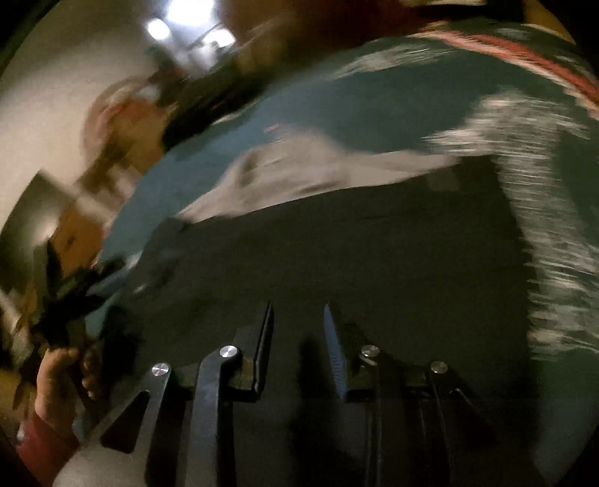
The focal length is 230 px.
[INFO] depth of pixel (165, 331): 0.183 metres
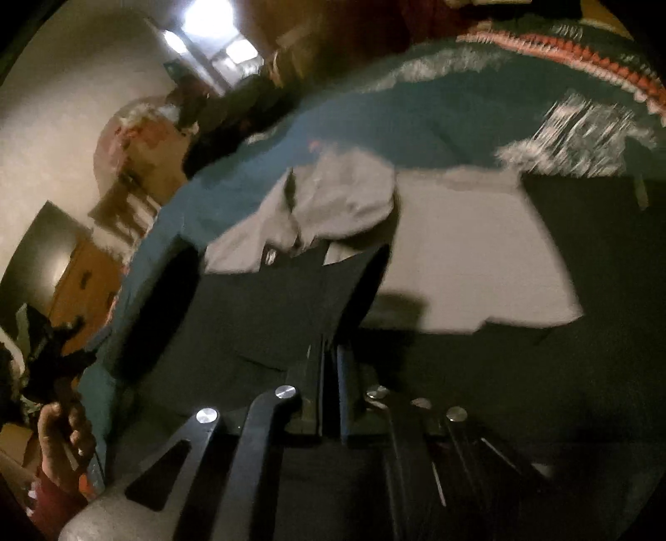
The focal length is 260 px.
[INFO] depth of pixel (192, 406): 0.165 metres
